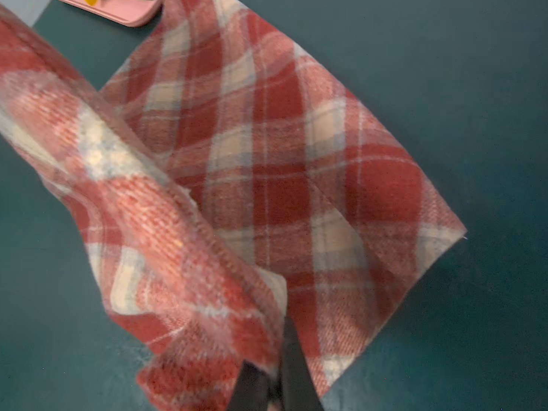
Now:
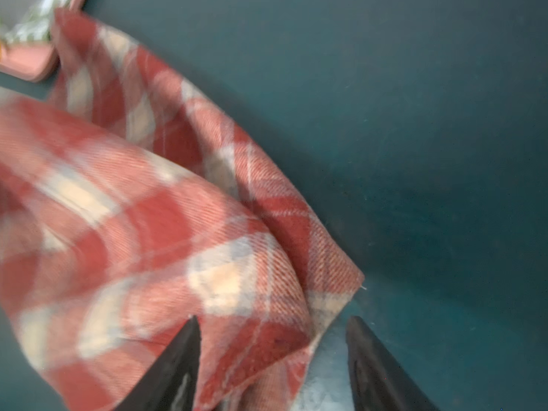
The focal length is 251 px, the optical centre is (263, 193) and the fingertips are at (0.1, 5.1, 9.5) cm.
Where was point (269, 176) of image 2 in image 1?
[380, 128]
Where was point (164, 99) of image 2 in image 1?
[271, 55]
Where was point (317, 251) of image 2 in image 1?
[429, 194]
